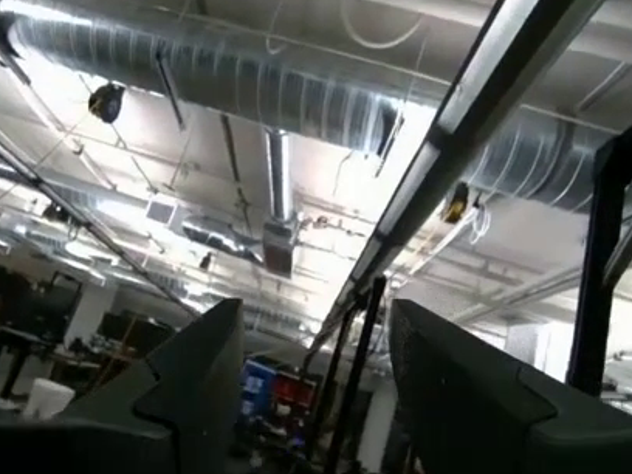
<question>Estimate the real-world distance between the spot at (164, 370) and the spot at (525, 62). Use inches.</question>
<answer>59.4 in</answer>
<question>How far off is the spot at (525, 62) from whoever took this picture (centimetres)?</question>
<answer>137.6 cm</answer>
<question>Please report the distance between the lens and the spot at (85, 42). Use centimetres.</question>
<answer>247.0 cm</answer>
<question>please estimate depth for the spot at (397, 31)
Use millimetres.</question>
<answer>2377 mm</answer>
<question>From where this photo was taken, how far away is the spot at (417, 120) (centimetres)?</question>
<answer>244.8 cm</answer>
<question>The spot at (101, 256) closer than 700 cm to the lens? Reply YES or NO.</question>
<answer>YES</answer>
